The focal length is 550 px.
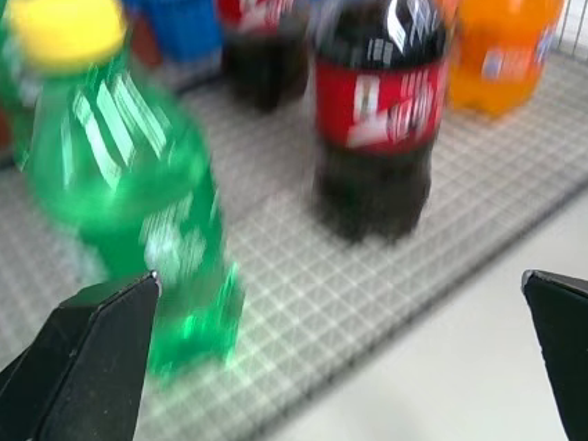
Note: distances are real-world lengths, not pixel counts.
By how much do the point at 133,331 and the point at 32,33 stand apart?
0.331 feet

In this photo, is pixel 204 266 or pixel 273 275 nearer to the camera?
pixel 204 266

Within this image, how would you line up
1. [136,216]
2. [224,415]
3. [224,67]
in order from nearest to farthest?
[136,216], [224,415], [224,67]

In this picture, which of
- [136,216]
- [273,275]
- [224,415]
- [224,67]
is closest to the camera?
[136,216]

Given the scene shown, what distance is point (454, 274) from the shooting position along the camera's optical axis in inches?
10.76

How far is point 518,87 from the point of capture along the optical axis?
1.170 ft

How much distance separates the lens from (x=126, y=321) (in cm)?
8.5

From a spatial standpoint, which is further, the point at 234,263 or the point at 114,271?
the point at 234,263

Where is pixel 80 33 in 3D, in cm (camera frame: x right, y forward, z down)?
(-5.8, 15.2, -5.0)

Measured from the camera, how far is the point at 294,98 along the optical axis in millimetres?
392

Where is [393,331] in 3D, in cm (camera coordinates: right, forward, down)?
(4.6, 25.0, 5.1)

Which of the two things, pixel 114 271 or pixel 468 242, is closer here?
pixel 114 271

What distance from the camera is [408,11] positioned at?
0.230 meters

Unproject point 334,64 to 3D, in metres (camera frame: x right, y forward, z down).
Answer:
(0.017, 0.243, -0.068)

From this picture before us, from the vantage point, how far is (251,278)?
0.280 meters

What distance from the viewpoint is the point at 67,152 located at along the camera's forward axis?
0.541 feet

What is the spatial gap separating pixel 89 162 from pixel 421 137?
6.16 inches

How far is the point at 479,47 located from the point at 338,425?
25.3 centimetres

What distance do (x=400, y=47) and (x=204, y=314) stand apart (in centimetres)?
13.6

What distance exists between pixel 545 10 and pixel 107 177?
0.925ft

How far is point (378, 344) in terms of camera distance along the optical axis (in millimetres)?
245

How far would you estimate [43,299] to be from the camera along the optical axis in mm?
270

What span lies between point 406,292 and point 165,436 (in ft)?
0.425
